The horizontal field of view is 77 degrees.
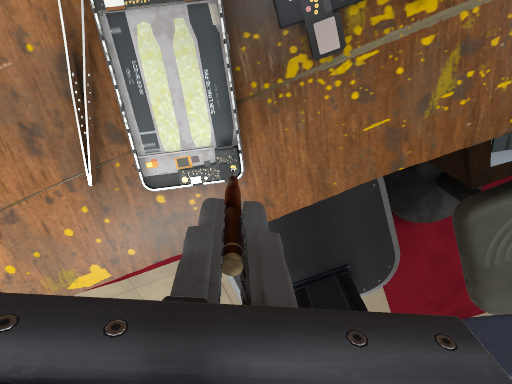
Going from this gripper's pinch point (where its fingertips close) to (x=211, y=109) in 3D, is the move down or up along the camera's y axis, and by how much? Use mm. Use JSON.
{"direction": "up", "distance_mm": 66}

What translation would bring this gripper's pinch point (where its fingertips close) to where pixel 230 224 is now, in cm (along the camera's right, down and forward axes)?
(0.0, 0.2, -1.7)

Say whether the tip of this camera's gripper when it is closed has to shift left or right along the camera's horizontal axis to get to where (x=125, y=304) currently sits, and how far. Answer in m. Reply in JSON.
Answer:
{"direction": "left", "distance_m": 0.017}

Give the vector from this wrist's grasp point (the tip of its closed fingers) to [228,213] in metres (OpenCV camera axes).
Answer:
(-0.001, -0.002, -0.007)

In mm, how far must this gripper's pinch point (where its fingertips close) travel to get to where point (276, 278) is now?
62

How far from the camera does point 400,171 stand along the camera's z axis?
3.450ft

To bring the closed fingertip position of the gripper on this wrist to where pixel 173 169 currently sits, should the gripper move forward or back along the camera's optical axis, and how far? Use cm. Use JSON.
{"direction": "forward", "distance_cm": 6.3}

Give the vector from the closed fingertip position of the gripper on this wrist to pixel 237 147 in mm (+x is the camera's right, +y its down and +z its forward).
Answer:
(-1, -43, 60)

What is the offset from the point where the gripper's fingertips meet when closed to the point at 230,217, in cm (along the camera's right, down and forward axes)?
(0.0, -0.1, -1.1)

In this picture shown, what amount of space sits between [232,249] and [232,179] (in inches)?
2.99

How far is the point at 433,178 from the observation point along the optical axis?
103.5 centimetres

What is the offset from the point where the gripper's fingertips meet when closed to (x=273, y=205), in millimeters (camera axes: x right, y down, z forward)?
(25, -2, 83)

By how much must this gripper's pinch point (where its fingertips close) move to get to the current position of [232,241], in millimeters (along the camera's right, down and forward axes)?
(2, 8, -30)

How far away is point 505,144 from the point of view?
0.60 meters

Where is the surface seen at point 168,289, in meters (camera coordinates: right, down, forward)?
(-0.328, 0.366, 1.215)

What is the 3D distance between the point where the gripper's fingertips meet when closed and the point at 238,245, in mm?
33

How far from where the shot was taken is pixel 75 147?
218mm

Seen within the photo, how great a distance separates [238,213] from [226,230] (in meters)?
0.02

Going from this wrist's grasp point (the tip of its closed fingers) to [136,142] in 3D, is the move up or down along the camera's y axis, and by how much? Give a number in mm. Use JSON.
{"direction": "up", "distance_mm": 46}
